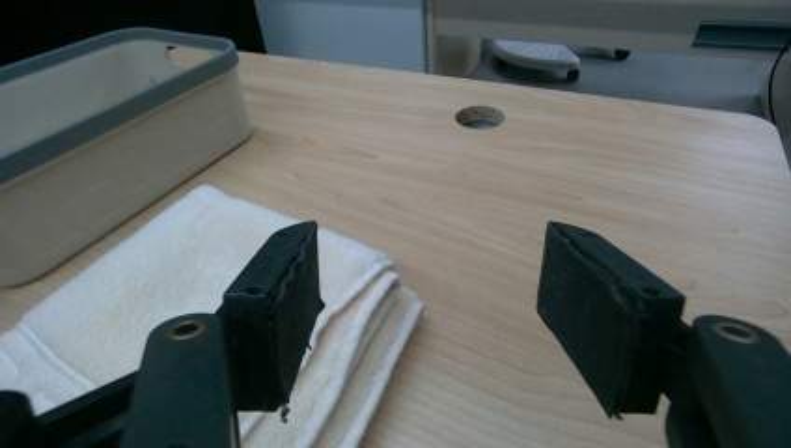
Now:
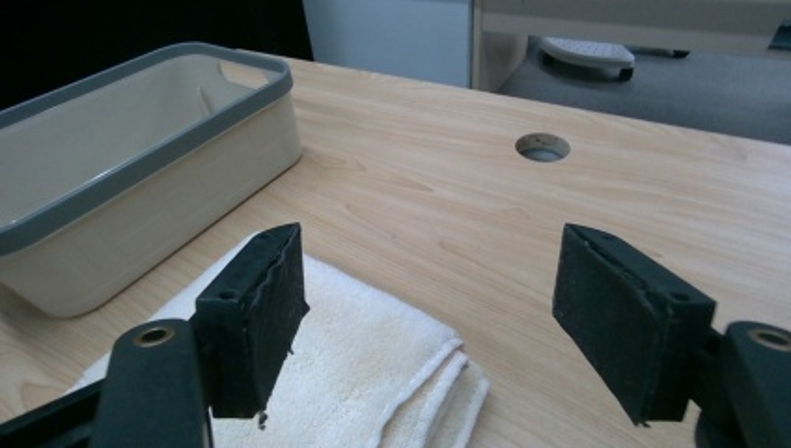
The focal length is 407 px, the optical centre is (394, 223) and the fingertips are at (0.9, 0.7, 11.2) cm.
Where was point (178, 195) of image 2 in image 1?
[123, 163]
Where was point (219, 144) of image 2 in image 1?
[164, 114]
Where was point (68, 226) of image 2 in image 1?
[5, 187]
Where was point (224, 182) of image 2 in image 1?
[172, 153]
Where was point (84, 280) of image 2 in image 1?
[25, 247]
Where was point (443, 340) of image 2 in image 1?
[374, 262]
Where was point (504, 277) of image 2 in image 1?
[442, 224]
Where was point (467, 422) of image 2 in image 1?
[400, 337]
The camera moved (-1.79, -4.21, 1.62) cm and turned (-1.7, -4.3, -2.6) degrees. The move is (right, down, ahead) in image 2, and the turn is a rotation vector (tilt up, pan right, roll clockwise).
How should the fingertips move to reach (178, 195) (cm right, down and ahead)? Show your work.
Same point in image 1: (123, 163)
Lens distortion: small
With the camera's turn undone = (123, 163) rotated by (1.7, 4.3, 2.6) degrees = (167, 142)
Disparity in y = 142 - 195 = -53 px
Pixels from centre = 142 - 223 = -81 px
Depth = (focal length · move down - pixels from centre · move ahead) / disparity = (407 · (-4.21) - (-81) · 1.62) / (-53) = (-1713.47 - (-131.22)) / (-53) = -1582.25 / (-53) = 29.9 cm
Right of the camera ≈ -16.1 cm
Down from the camera ≈ -2.1 cm
Offset = (right, down, depth) - fingertips = (-16.1, -2.1, 29.9) - (0.9, 0.7, 11.2) = (-17.0, -2.8, 18.7) cm
Would closing now pinch that exact spot? no
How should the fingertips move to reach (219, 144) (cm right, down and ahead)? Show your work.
Same point in image 1: (164, 114)
Lens distortion: small
With the camera's turn undone = (164, 114) rotated by (1.7, 4.3, 2.6) degrees = (206, 96)
Disparity in y = 96 - 144 = -48 px
Pixels from centre = 96 - 223 = -127 px
Depth = (focal length · move down - pixels from centre · move ahead) / disparity = (407 · (-4.21) - (-127) · 1.62) / (-48) = (-1713.47 - (-205.74)) / (-48) = -1507.73 / (-48) = 31.4 cm
Right of the camera = (x - centre x) · depth / focal length = (219 - 394) · 31.4 / 407 = -13.5 cm
Down from the camera = (y - centre y) · depth / focal length = (144 - 223) · 31.4 / 407 = -6.1 cm
Offset = (right, down, depth) - fingertips = (-13.5, -6.1, 31.4) - (0.9, 0.7, 11.2) = (-14.4, -6.8, 20.2) cm
Would closing now pinch that exact spot? no
